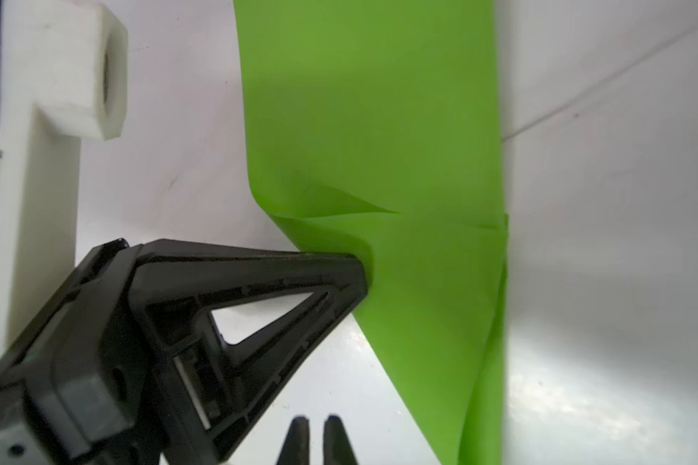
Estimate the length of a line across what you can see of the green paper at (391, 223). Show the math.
True size ~ 8.7 cm
Edges: (282, 229), (505, 217)
Size in the image = sqrt((505 - 282)**2 + (229 - 217)**2) = 223 px
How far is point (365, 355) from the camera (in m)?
0.150
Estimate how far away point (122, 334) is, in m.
0.090
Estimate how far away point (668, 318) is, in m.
0.092
